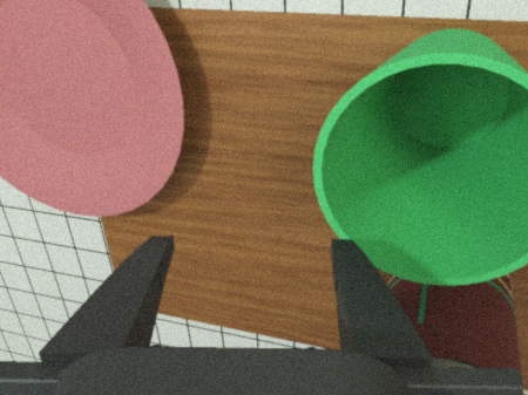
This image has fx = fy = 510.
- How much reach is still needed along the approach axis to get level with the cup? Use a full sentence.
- Along the tool axis, the cup sits beyond the tool tip by 6.8 cm.
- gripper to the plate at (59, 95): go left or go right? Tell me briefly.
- The plate is positioned to the gripper's left.
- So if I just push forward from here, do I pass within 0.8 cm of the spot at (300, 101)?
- Nope
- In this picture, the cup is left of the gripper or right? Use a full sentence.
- Relative to the gripper, the cup is on the right.
